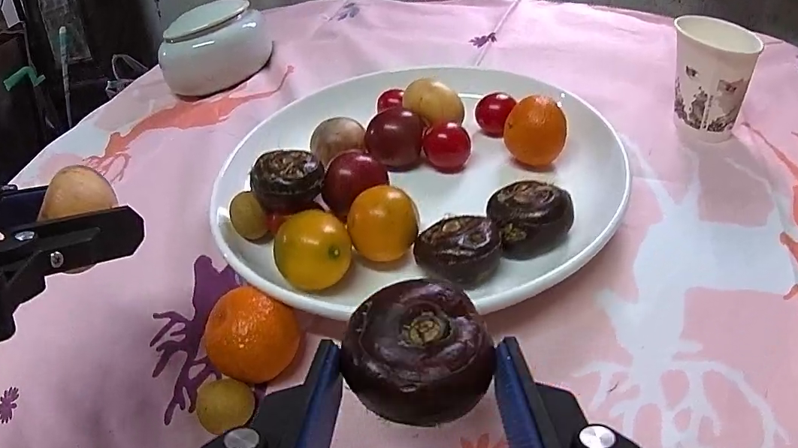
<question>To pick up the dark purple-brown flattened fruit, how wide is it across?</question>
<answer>roughly 3.8 cm</answer>
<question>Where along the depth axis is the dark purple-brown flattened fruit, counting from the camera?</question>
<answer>Estimated at 11.2 cm.</answer>
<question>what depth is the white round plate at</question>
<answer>It's roughly 26.9 cm from the lens.</answer>
